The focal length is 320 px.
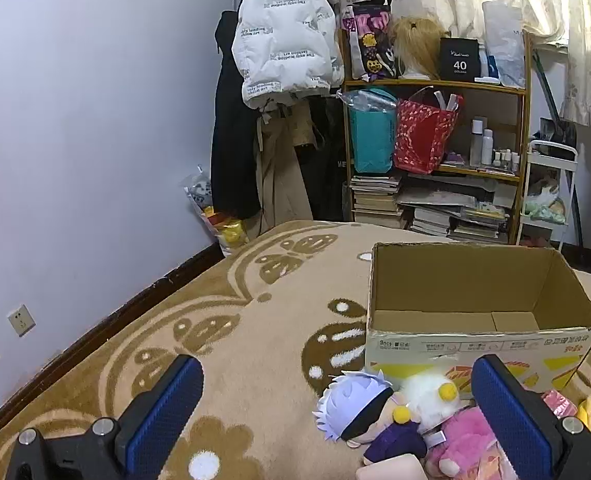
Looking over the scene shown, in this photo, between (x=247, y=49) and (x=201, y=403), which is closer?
(x=201, y=403)

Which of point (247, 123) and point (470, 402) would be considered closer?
point (470, 402)

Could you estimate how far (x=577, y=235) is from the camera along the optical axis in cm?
102.4

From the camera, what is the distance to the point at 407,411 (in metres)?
0.234

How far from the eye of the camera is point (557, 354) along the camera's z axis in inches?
8.37

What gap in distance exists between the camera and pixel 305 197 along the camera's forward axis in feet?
4.227

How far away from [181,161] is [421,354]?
49.07 inches

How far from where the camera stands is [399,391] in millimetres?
257

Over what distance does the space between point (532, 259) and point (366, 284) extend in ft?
0.816

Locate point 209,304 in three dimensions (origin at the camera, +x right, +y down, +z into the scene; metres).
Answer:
(-0.142, 0.102, 0.503)

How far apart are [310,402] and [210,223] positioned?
3.563ft

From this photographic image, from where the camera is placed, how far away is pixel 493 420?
7.0 cm

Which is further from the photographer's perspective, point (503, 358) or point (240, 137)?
point (240, 137)

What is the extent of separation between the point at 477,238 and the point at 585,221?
0.585 metres

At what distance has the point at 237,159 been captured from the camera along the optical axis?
116.8 centimetres

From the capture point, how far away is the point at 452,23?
3.013 feet

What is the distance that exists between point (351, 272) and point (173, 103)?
1.085 m

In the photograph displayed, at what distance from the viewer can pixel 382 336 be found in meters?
0.245

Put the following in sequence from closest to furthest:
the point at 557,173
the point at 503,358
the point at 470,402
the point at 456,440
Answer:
1. the point at 456,440
2. the point at 503,358
3. the point at 470,402
4. the point at 557,173

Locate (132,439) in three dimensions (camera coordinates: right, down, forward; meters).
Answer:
(-0.041, 0.046, 0.058)

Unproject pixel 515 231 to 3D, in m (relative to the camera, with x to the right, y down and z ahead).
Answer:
(0.807, -0.047, 0.983)

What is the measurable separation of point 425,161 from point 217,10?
1180 millimetres

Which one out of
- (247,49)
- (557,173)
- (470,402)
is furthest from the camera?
(557,173)
